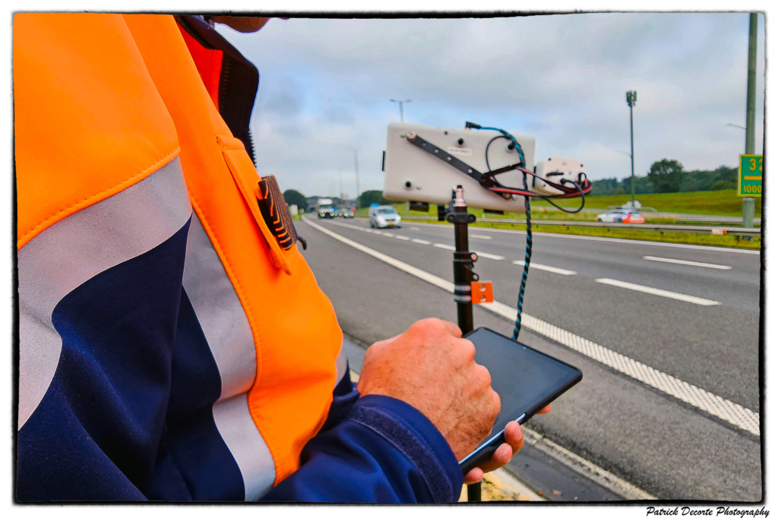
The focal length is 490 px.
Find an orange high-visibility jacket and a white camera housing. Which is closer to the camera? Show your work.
Orange high-visibility jacket: at (169, 289), depth ≈ 41.9 cm
White camera housing: at (443, 175), depth ≈ 102.4 cm
Compare the depths: 41.9 < 102.4
Closer to the camera: orange high-visibility jacket
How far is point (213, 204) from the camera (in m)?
0.469
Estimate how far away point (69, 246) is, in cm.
37.4
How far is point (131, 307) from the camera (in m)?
0.399
